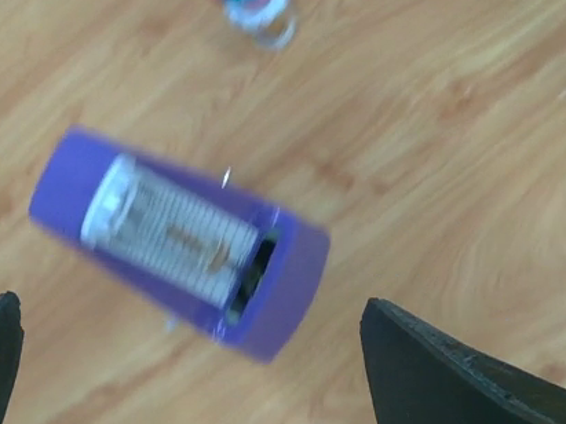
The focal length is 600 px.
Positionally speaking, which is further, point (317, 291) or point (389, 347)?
point (317, 291)

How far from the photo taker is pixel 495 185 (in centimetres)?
37.3

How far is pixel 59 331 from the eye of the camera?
408 mm

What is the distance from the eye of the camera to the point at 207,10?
0.444 m

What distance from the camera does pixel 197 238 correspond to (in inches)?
10.15

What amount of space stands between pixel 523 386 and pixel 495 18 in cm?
34.5

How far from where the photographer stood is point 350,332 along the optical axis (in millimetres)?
369

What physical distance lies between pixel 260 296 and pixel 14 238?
227 mm

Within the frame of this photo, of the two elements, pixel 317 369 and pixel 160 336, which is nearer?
pixel 317 369

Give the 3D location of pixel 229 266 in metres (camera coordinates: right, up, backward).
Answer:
(-0.028, -0.028, -0.300)

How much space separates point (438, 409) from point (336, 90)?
0.322m

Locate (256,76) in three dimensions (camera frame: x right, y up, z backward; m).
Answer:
(-0.020, 0.094, -0.422)

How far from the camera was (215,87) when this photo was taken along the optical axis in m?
0.428

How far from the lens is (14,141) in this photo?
0.455 meters

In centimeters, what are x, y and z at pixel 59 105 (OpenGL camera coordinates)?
(-17.6, 8.4, -45.3)

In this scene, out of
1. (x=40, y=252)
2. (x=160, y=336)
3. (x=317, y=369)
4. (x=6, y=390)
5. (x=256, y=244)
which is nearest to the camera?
(x=6, y=390)

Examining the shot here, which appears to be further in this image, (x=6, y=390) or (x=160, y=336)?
(x=160, y=336)

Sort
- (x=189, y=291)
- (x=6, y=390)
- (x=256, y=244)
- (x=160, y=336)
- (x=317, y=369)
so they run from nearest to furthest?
1. (x=6, y=390)
2. (x=189, y=291)
3. (x=256, y=244)
4. (x=317, y=369)
5. (x=160, y=336)

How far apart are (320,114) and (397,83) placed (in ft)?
0.171

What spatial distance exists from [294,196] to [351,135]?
54 millimetres

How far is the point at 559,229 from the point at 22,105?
391 millimetres

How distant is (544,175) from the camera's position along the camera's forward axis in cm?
36.9

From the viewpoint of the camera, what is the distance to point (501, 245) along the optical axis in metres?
0.364
